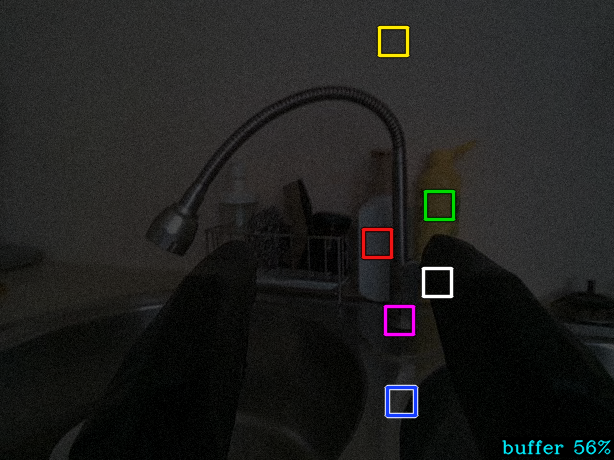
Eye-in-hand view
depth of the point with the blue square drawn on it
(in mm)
299
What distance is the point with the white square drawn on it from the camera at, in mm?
91
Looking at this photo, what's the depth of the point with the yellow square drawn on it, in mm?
495
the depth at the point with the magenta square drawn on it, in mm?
417
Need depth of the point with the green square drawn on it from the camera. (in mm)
454
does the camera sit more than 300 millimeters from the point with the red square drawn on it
Yes
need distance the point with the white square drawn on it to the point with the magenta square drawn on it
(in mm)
345
